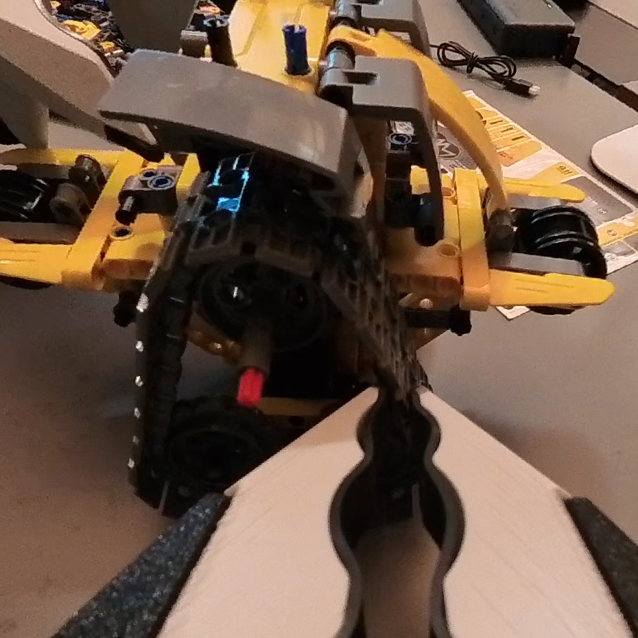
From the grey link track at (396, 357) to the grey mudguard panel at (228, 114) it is 6 cm.
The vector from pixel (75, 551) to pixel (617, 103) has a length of 44 cm.
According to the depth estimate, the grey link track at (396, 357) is 14 cm from the camera.
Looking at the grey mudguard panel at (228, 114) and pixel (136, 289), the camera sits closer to the grey mudguard panel at (228, 114).
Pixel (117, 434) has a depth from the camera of 22 cm.
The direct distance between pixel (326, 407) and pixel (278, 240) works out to 5 cm.
